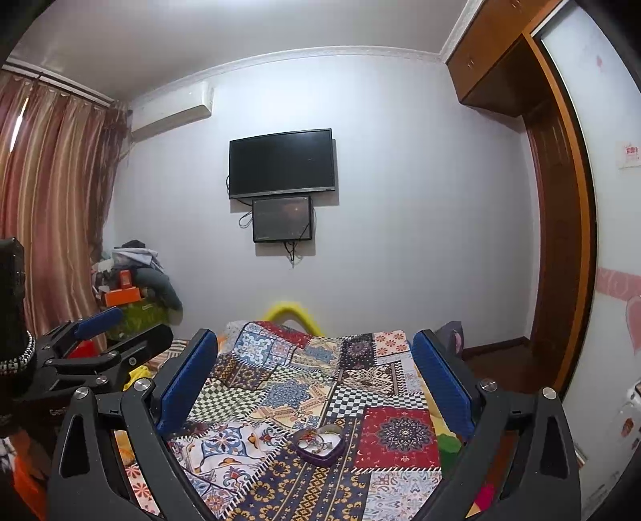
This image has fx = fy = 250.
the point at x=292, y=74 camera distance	1.5 m
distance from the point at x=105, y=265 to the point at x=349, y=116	2.2 m
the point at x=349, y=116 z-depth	1.5 m
